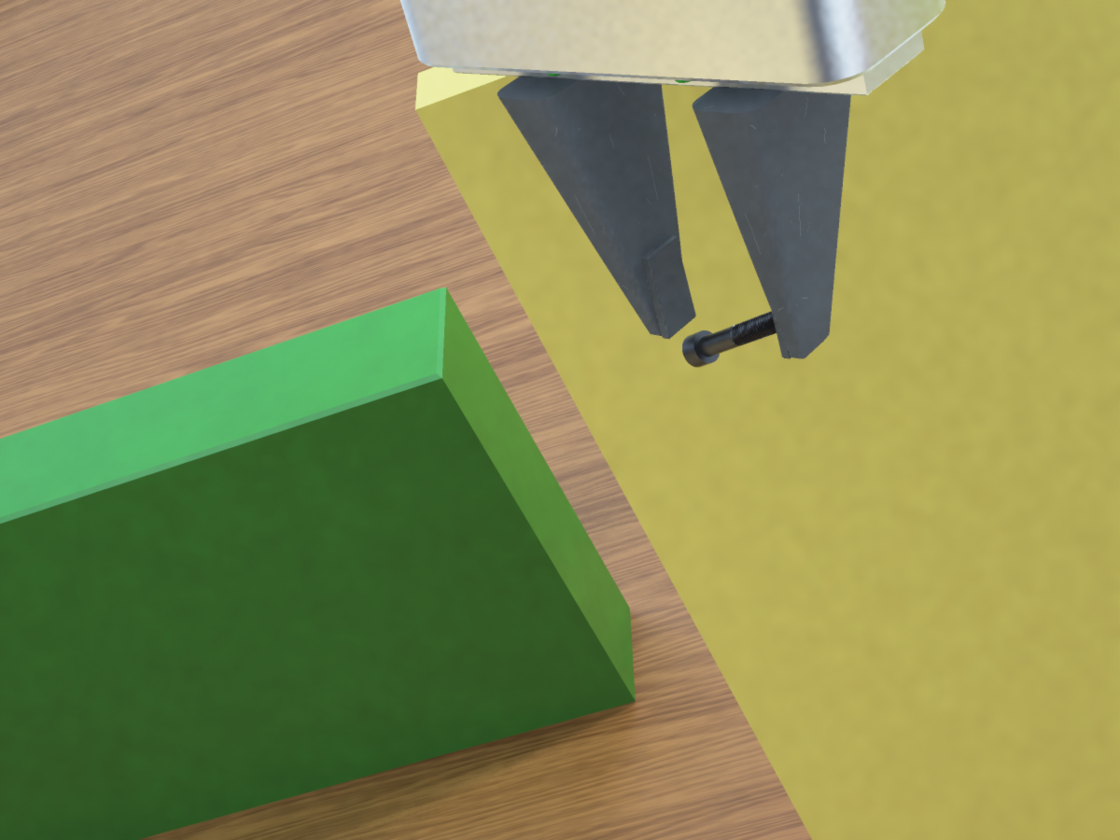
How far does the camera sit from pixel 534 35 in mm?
394

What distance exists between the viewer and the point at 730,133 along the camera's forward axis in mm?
376

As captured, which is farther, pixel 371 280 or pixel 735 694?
pixel 371 280

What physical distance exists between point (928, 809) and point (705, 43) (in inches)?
19.67

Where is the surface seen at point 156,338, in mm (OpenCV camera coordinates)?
(-595, -120, 2866)

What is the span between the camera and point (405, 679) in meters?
1.964

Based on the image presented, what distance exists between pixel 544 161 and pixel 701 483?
0.266 meters

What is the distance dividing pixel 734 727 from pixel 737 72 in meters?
1.609

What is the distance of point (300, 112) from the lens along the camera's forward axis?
10.460ft

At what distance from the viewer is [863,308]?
2.028ft

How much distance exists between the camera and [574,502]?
7.384ft

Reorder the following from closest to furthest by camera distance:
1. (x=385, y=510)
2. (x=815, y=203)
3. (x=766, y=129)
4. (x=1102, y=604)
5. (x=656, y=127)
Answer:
1. (x=766, y=129)
2. (x=815, y=203)
3. (x=656, y=127)
4. (x=1102, y=604)
5. (x=385, y=510)

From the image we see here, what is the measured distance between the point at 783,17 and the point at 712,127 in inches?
1.32

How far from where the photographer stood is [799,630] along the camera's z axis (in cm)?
71.9

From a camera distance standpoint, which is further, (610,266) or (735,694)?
(735,694)

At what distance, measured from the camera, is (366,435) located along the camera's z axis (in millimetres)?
1743

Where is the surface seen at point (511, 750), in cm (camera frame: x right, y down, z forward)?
(-5.1, 34.3, 201.7)
